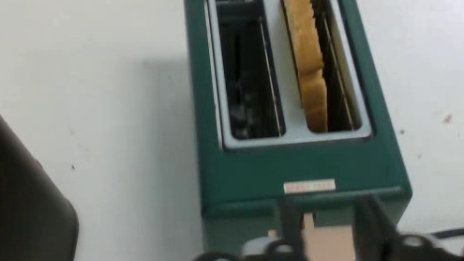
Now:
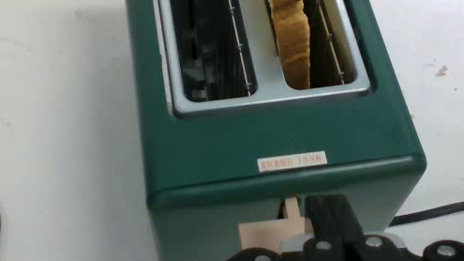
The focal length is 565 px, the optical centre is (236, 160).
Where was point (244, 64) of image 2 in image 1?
[277, 112]
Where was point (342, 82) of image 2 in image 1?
[352, 128]
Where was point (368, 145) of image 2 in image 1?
[367, 176]
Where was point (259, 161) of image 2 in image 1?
[284, 184]
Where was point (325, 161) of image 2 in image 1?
[334, 188]
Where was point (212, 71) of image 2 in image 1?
[252, 115]
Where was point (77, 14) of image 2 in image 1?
[143, 62]
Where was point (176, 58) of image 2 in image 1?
[226, 106]
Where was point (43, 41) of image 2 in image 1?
[115, 84]
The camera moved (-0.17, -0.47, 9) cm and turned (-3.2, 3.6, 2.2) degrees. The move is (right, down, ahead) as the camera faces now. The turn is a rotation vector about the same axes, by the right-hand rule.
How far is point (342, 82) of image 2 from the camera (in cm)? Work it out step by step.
Same point in image 1: (352, 128)
Lens distortion: small
With the camera's turn undone = (352, 128) rotated by (3.2, -3.6, -2.2) degrees = (314, 93)
Disparity in x = 314 - 342 = -28 px
Pixels from centre = 314 - 236 = 78 px
Depth = (focal length * move right - pixels from centre * move ahead) / disparity = (565 * (-0.17) - 78 * 9) / (-28) = (-96.05 - 702) / (-28) = -798.05 / (-28) = 28.5 cm
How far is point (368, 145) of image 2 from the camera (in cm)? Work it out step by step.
Same point in image 1: (367, 176)
Lens distortion: small
With the camera's turn undone = (367, 176) rotated by (3.2, -3.6, -2.2) degrees = (330, 140)
Disparity in x = 330 - 368 = -38 px
Pixels from centre = 330 - 236 = 94 px
Depth = (focal length * move right - pixels from centre * move ahead) / disparity = (565 * (-0.17) - 94 * 9) / (-38) = (-96.05 - 846) / (-38) = -942.05 / (-38) = 24.8 cm
